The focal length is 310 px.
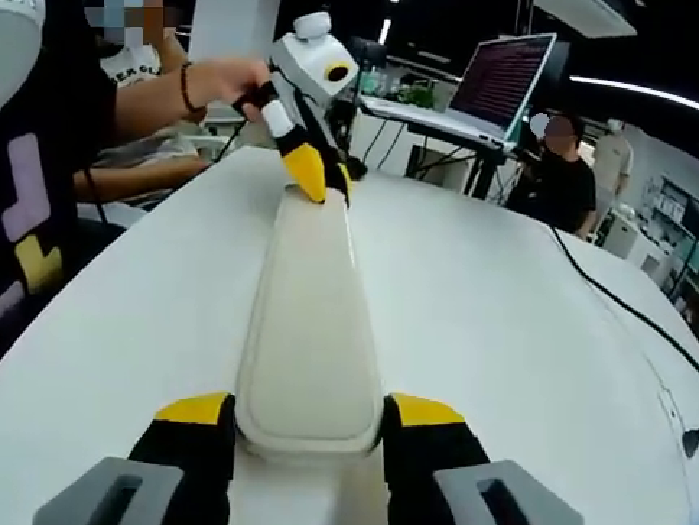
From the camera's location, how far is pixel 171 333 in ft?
0.464

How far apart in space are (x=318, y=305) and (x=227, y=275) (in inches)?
3.16

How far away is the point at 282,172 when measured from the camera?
1.299 ft

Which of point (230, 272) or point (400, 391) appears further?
point (230, 272)

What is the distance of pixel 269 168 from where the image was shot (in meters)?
0.401

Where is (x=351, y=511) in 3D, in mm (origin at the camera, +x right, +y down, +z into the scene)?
(5, 100, 93)

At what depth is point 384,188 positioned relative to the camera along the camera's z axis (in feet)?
1.432

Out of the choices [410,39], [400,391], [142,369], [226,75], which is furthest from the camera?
[410,39]

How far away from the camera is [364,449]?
0.094 metres

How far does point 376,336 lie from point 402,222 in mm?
190

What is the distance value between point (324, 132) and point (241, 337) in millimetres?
233

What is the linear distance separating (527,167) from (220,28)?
4.487 metres

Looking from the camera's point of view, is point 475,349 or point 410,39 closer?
point 475,349

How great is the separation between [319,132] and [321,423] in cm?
27.8

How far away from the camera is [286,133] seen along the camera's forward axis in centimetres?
23.7

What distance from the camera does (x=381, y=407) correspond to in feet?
0.363

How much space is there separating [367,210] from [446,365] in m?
0.217

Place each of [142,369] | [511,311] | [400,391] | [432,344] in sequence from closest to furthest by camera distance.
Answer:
1. [142,369]
2. [400,391]
3. [432,344]
4. [511,311]

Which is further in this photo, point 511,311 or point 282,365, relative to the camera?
point 511,311

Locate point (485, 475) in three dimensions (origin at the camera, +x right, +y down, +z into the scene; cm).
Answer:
(3.6, 5.2, 5.7)

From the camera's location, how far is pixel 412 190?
0.466m

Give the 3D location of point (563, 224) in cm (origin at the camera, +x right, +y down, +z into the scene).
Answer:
(135.5, -22.6, 155.3)

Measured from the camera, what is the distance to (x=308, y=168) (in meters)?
0.241
